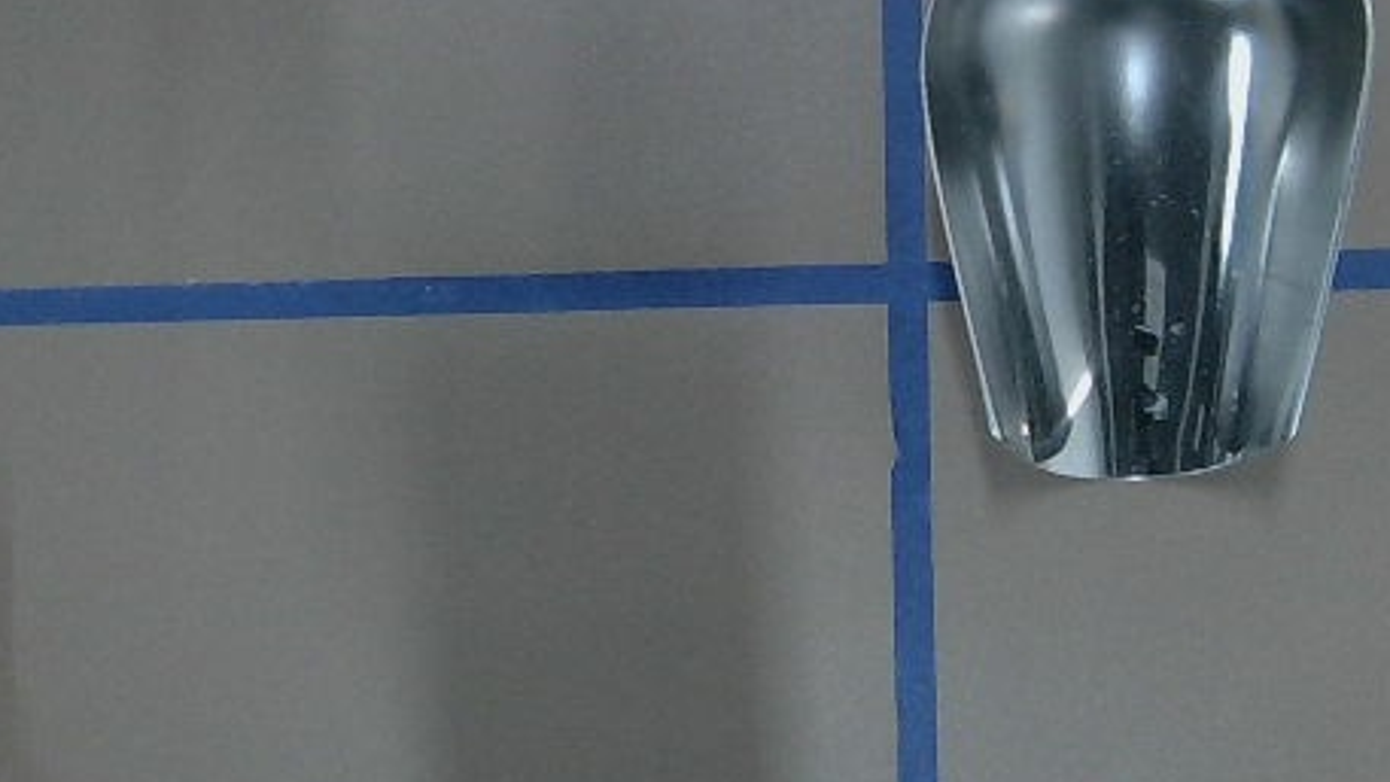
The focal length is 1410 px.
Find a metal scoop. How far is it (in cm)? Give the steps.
Location: (1148, 190)
Endpoints: (926, 30), (1370, 30)
Apparent size = 1370 - 926 = 444 px
True size ≈ 9.5 cm
Depth = focal length × true size / apparent size = 1410 × 9.5 / 444 = 30.2 cm
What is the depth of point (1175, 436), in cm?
32.2
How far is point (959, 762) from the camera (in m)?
0.347
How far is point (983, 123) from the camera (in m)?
0.318
